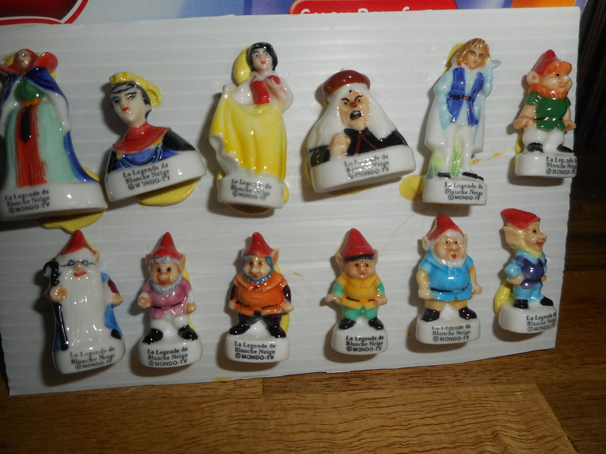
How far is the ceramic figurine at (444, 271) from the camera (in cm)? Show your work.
Endpoints: (445, 215), (444, 344)
Physical size ≈ 3.2 cm
Size in pixels = sqrt((445 - 444)^2 + (344 - 215)^2) = 129 px
Focal length ≈ 440 px
Depth = focal length * physical size / size in pixels = 440 * 3.2 / 129 = 10.9 cm
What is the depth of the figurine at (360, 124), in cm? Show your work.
Endpoints: (351, 70), (351, 188)
Physical size ≈ 3.1 cm
Size in pixels = 188 - 70 = 118 px
Depth = focal length * physical size / size in pixels = 440 * 3.1 / 118 = 11.6 cm
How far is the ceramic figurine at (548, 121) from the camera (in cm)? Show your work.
Endpoints: (547, 50), (551, 177)
Physical size ≈ 3.1 cm
Size in pixels = sqrt((551 - 547)^2 + (177 - 50)^2) = 127 px
Depth = focal length * physical size / size in pixels = 440 * 3.1 / 127 = 10.7 cm
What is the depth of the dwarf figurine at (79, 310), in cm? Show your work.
Endpoints: (75, 231), (92, 370)
Physical size ≈ 3.4 cm
Size in pixels = sqrt((92 - 75)^2 + (370 - 231)^2) = 140 px
Depth = focal length * physical size / size in pixels = 440 * 3.4 / 140 = 10.7 cm
